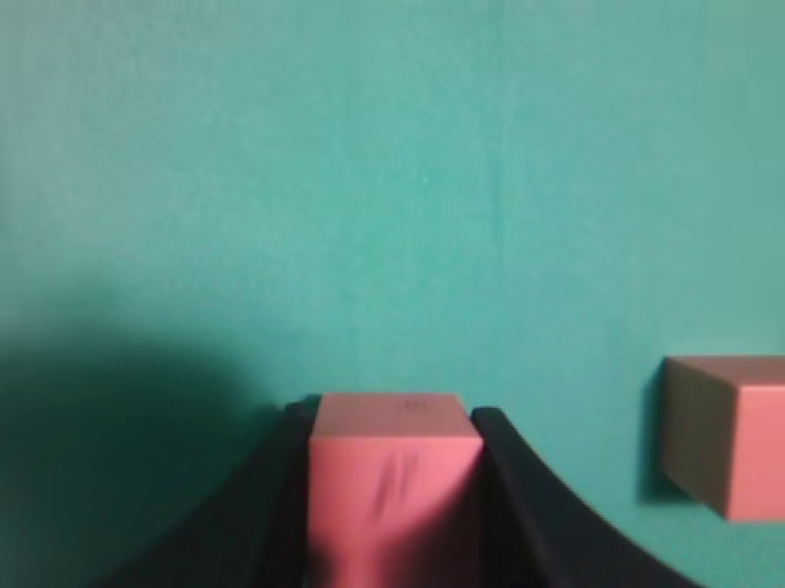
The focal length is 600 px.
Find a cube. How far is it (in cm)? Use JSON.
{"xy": [726, 435], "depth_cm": 13.1}
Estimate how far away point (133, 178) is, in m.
0.141
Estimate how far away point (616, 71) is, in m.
0.144
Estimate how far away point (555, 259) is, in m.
0.148
